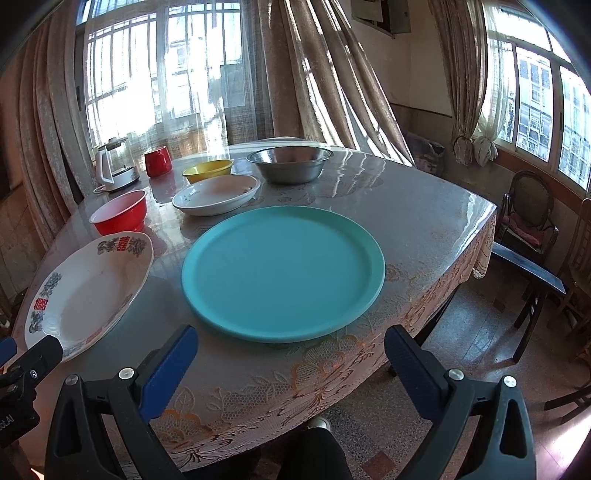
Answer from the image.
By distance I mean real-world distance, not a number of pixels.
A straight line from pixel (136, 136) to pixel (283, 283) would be 117.1 cm long.
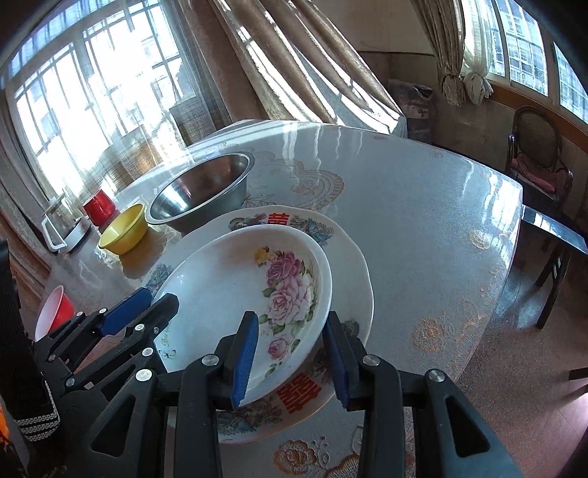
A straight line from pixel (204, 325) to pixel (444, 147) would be 224.1 cm long.
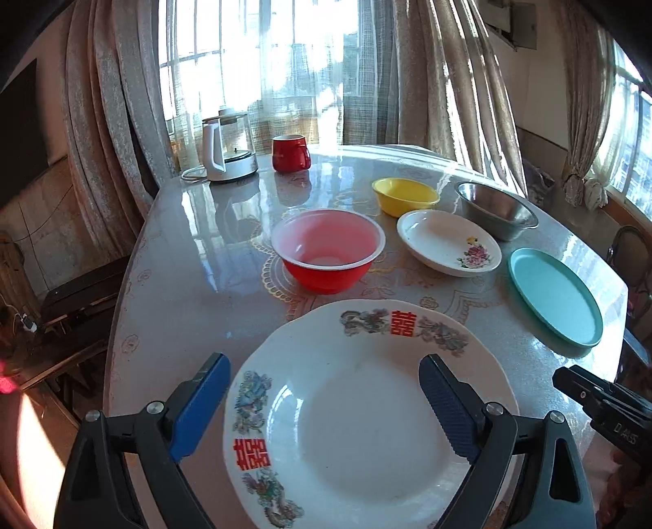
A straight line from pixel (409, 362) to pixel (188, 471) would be 19.3 cm long.
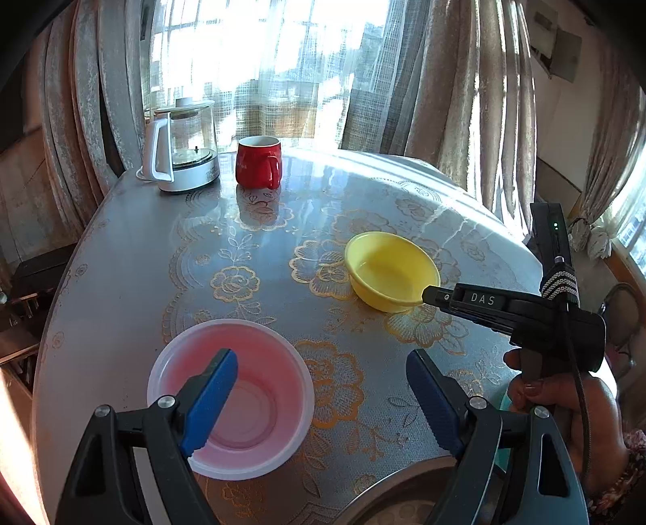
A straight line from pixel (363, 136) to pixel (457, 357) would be 94.4 cm long.
